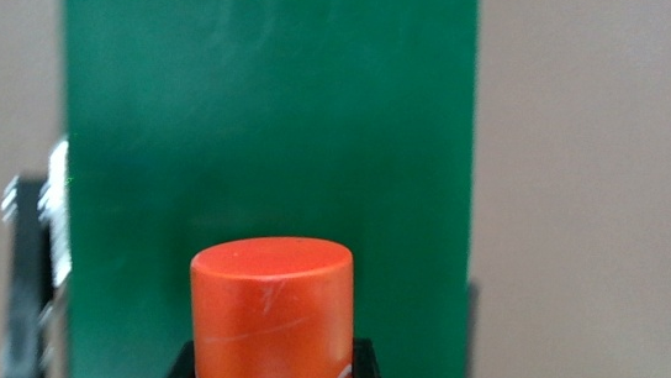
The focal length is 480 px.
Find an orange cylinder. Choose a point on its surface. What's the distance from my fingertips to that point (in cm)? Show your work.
Where the fingertips would meet: at (278, 365), depth ≈ 16.4 cm
Orange cylinder: at (273, 297), depth ≈ 11.8 cm
Forward = object depth − fingertip depth = 11.8 − 16.4 = -4.6 cm
Right of the fingertips ≈ 0.2 cm
Down from the fingertips ≈ -3.5 cm
Distance = √(forward² + right² + down²) = √((-4.6)² + 0.2² + (-3.5)²) = 5.8 cm
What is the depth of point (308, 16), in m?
0.17
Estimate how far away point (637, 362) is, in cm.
30.2
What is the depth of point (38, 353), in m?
0.17
